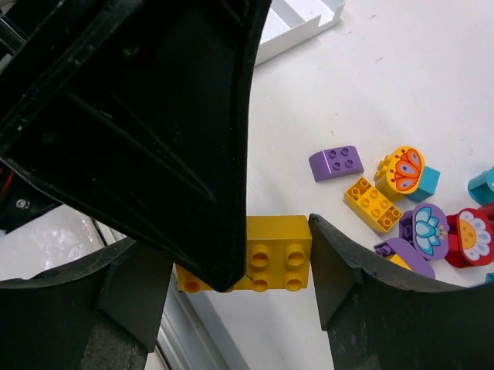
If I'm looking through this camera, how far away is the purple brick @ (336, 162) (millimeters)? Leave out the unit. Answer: 357
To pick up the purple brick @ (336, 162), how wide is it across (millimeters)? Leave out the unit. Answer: 34
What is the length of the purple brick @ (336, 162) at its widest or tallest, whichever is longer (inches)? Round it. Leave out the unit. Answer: 2
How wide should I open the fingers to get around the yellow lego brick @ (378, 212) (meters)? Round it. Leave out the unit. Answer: 0.04
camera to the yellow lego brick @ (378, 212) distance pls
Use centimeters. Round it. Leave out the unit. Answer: 34
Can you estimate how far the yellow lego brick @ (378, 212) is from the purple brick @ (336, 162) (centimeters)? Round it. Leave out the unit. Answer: 7
